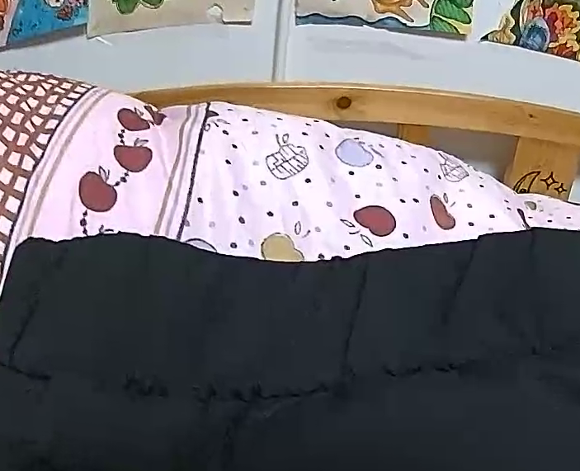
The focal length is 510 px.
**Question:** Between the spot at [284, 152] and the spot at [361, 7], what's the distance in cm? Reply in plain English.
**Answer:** Approximately 55.8 cm.

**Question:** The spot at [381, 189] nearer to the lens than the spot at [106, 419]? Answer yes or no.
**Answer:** no

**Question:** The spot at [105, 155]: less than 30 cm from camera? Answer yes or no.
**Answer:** yes

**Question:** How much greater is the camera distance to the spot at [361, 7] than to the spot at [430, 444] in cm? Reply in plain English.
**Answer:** About 59.3 cm.

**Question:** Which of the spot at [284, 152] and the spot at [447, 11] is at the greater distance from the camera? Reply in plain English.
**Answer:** It would be the spot at [447, 11].

